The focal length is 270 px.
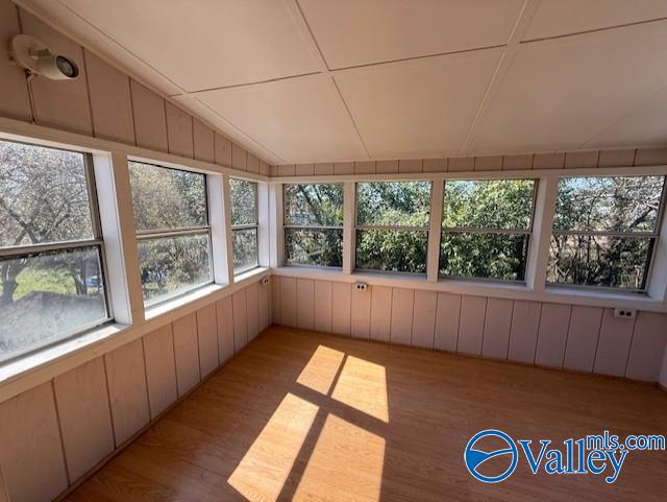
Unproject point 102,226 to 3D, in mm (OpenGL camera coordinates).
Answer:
(-1381, 143, -1609)

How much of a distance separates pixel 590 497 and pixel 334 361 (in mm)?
1894

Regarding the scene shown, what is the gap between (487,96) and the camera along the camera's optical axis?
1571 mm

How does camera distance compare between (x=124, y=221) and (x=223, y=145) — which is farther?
(x=223, y=145)

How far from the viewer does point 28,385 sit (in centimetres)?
124

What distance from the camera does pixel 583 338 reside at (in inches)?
99.6

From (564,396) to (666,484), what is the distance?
738mm

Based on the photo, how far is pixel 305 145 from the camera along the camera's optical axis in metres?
2.54

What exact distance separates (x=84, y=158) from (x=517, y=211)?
3.43 meters

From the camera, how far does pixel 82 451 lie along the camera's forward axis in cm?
151

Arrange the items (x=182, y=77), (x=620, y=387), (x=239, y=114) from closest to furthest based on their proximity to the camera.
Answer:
1. (x=182, y=77)
2. (x=239, y=114)
3. (x=620, y=387)

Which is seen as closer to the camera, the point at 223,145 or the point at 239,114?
the point at 239,114

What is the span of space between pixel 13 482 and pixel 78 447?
0.87 ft

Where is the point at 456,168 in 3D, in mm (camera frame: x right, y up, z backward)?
(1201, 801, -2617)

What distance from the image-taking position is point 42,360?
1297 millimetres

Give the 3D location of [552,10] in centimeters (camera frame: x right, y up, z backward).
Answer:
(82, 89, -100)

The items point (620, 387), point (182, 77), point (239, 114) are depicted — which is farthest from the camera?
point (620, 387)

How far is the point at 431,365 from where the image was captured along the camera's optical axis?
2688 mm

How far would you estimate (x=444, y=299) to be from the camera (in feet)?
9.38

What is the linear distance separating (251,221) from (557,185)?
3109 millimetres

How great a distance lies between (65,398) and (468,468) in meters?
2.30

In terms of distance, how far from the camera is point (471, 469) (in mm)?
1628

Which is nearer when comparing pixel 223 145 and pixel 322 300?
pixel 223 145
